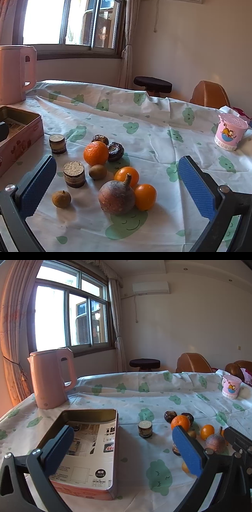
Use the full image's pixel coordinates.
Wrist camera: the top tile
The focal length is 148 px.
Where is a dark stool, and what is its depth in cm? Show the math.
Location: (152, 84)
Opposite edges: (133, 82), (171, 91)
Span in pixels = sqrt((171 - 133)**2 + (91 - 82)**2) = 39 px
Actual span ~ 58.5 cm
Distance = focal length * actual span / span in pixels = 148 * 58.5 / 39 = 222.0 cm
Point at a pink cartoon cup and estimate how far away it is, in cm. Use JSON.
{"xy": [229, 134], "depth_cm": 31.8}
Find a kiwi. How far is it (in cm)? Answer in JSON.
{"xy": [98, 172], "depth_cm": 21.7}
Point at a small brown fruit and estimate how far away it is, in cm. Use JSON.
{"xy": [62, 199], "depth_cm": 15.9}
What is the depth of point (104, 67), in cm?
211.3
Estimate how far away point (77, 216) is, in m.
0.156
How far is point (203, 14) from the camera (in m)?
1.713
